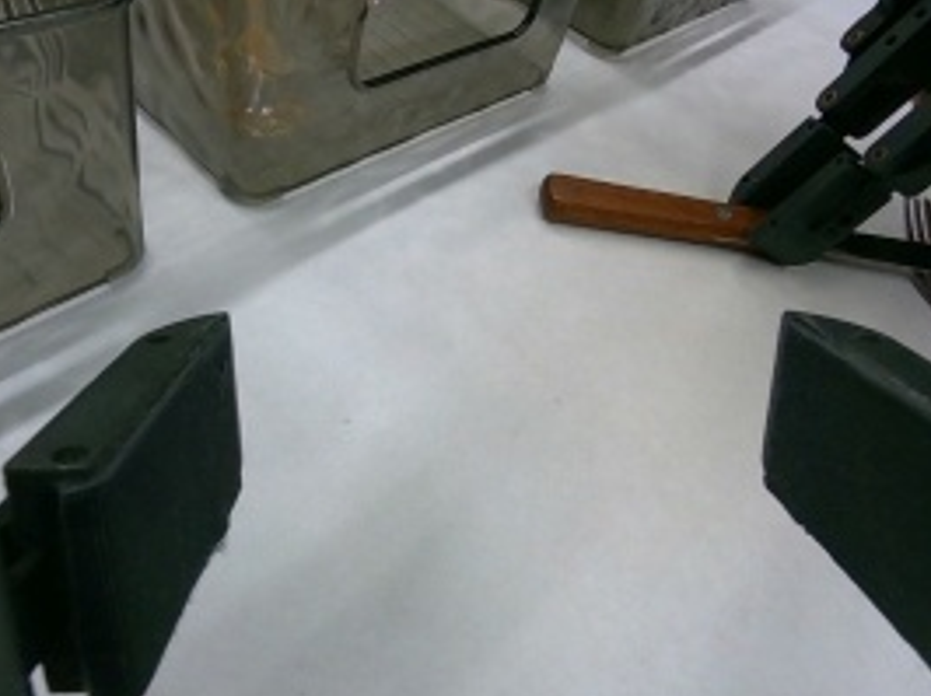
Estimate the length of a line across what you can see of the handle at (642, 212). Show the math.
Physical size ≈ 7.5 cm
Opposite edges: (539, 195), (750, 230)
Apparent size = √((750 - 539)² + (230 - 195)²) = 214 px
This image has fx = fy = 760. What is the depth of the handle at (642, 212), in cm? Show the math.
Depth = focal length · physical size / apparent size = 760 · 7.5 / 214 = 26.6 cm
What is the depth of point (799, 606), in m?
0.18
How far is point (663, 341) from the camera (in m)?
0.23
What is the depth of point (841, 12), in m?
0.44
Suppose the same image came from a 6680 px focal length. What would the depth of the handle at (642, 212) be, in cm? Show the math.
Depth = focal length · physical size / apparent size = 6680 · 7.5 / 214 = 234.1 cm
